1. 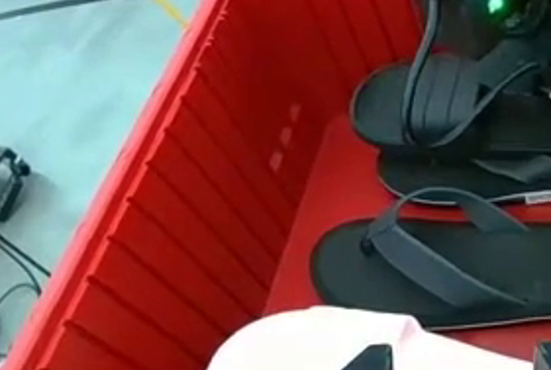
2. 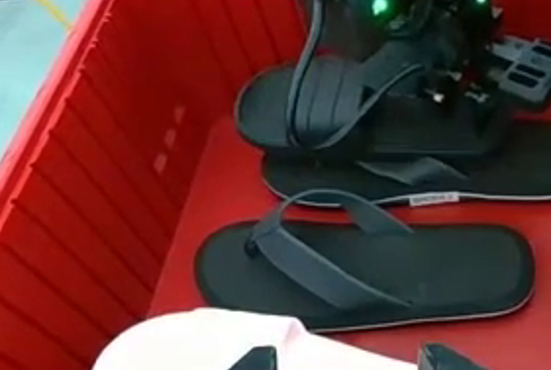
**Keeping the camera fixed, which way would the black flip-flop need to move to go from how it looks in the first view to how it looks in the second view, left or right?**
Left.

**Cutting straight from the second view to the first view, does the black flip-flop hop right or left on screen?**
Right.

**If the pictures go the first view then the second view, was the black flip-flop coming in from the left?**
No.

